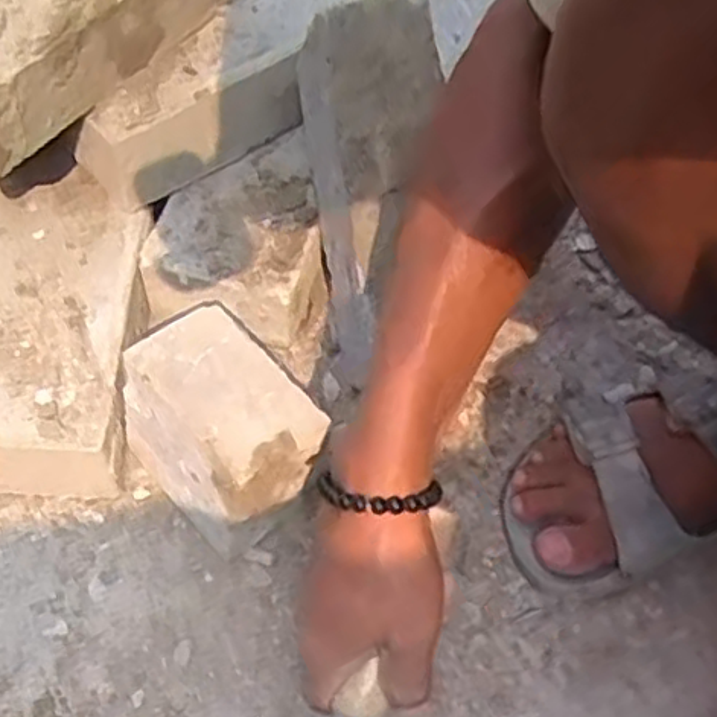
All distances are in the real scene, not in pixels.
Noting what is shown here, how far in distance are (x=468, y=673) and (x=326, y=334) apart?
0.780ft

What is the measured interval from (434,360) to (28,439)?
23.8cm

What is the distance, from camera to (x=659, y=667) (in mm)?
510

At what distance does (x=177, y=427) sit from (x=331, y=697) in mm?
162

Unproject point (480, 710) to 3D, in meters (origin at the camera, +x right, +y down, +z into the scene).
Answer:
(0.069, 0.201, 0.492)

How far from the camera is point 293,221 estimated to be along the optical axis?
0.58 metres

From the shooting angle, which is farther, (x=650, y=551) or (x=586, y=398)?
(x=586, y=398)

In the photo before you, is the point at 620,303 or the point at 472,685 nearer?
the point at 472,685

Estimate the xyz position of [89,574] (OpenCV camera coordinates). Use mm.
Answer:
(-165, 133, 507)

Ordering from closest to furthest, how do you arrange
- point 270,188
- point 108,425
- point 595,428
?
point 108,425 < point 595,428 < point 270,188

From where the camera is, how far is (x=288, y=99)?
61.4 centimetres

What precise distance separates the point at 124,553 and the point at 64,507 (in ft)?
0.16

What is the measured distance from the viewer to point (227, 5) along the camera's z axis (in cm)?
60.1

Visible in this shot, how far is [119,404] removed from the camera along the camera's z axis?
0.51m

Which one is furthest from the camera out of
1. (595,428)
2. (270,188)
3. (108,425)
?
(270,188)

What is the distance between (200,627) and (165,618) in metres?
0.02

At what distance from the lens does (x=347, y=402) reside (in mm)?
584

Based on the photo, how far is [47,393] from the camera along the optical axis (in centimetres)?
49.0

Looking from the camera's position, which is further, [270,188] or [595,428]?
[270,188]

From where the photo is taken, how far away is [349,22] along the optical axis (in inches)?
19.41

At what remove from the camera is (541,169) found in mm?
420

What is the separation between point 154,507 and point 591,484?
0.861 feet

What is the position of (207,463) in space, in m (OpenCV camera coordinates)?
(-0.080, 0.056, 0.450)
